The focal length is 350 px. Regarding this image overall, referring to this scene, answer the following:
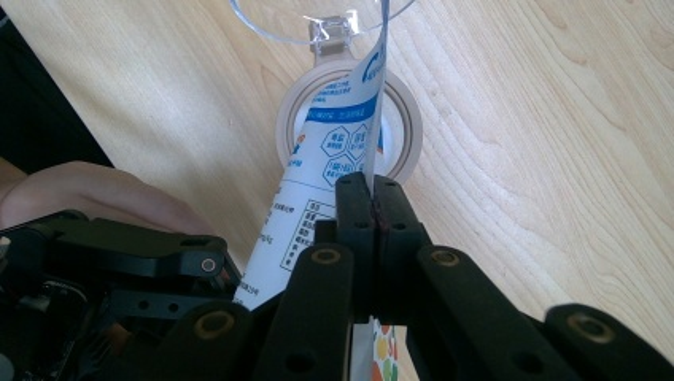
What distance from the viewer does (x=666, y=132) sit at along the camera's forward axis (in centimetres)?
28.7

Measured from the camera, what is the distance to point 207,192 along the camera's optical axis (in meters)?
0.272

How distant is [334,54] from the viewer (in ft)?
0.583

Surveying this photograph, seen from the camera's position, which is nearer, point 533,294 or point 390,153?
point 390,153

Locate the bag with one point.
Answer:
[331,159]

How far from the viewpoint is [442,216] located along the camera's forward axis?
0.925 feet

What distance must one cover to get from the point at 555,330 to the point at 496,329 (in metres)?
0.011

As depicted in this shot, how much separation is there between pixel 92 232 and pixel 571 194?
12.91 inches

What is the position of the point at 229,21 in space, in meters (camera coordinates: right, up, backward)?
(-0.082, 0.130, -0.264)

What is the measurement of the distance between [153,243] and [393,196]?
94 millimetres

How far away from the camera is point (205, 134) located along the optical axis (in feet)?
0.881

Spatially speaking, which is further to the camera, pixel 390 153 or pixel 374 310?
pixel 390 153

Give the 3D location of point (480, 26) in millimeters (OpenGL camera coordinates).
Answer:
(115, 131, -273)

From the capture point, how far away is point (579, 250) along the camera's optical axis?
290 mm

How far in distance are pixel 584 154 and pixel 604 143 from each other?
2.0 cm

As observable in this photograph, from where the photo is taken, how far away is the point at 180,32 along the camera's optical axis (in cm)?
26.2

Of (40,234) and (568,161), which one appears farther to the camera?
(568,161)

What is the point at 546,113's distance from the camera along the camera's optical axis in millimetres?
280
